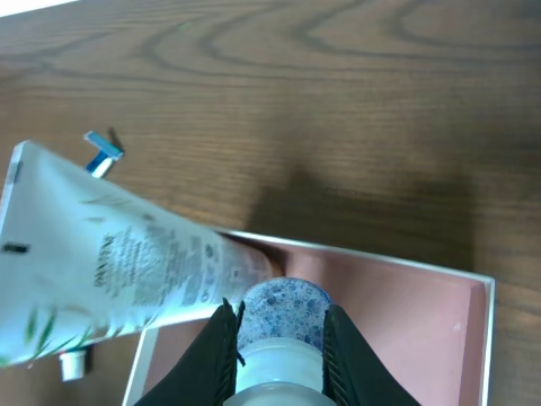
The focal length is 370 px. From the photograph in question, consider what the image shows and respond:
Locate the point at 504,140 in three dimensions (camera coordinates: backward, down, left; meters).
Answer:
(-0.260, -0.046, -0.171)

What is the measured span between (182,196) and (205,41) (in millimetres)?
178

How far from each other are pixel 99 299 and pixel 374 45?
29.6cm

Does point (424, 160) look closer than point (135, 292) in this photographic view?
No

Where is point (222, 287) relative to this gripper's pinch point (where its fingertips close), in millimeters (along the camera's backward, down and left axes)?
(-121, 15, 31)

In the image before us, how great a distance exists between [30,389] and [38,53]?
0.44 m

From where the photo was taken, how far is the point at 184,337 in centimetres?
25.4

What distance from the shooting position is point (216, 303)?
0.709ft

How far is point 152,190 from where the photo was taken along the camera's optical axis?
0.38 meters

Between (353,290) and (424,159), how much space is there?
0.377ft

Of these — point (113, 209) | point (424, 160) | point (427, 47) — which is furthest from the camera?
point (427, 47)

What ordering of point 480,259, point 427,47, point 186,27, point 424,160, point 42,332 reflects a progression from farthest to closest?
point 186,27 > point 427,47 > point 424,160 > point 480,259 > point 42,332

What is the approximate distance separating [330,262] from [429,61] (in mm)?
185

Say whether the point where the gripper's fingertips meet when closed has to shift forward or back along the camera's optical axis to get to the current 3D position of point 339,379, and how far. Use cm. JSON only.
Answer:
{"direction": "back", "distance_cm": 2.5}

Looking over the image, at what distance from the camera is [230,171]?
0.35 m

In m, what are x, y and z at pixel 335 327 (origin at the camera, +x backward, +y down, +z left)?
(-0.080, 0.027, -0.014)

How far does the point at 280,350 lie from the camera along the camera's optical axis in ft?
0.26

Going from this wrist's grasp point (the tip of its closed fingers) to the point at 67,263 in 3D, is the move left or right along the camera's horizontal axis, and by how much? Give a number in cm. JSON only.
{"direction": "left", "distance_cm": 8.0}

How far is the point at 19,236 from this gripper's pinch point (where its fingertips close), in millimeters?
98

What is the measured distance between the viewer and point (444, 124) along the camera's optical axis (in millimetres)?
280

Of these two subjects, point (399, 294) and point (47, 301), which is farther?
point (399, 294)

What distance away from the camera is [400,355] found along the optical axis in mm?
251

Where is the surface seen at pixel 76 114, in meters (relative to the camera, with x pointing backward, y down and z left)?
(-0.461, -0.111, 0.243)

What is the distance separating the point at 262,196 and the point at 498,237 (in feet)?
0.61

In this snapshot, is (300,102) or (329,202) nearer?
(329,202)

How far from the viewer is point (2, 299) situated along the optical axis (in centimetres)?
12.4

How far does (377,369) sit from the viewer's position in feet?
0.20
